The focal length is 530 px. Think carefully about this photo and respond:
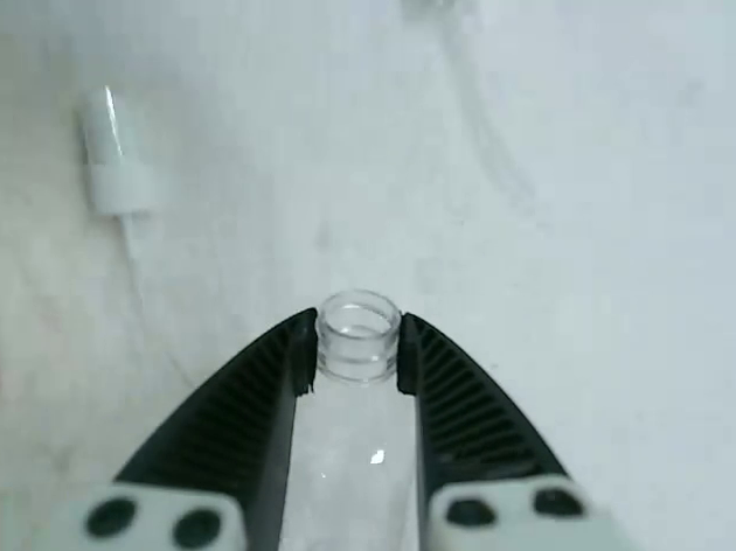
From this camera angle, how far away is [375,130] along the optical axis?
0.21m

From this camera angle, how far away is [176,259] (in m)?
0.21

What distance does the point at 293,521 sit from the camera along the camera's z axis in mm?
230

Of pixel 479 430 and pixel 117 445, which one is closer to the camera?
pixel 479 430

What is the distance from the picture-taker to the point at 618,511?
250 mm

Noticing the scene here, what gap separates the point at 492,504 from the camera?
7.6 cm

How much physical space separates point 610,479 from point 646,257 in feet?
0.35

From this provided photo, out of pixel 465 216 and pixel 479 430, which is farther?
pixel 465 216

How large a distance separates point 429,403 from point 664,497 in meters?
0.21

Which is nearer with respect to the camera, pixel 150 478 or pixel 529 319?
pixel 150 478

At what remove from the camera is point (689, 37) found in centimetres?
20.9

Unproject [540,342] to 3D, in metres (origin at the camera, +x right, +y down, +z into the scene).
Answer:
(0.077, 0.030, 0.235)

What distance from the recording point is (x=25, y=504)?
0.22 meters

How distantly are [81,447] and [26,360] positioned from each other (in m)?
0.04

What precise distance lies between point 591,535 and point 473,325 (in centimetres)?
16.0

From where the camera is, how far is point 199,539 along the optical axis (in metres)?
0.07

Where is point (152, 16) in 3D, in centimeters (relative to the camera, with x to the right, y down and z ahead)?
(-7.5, -9.1, 18.7)
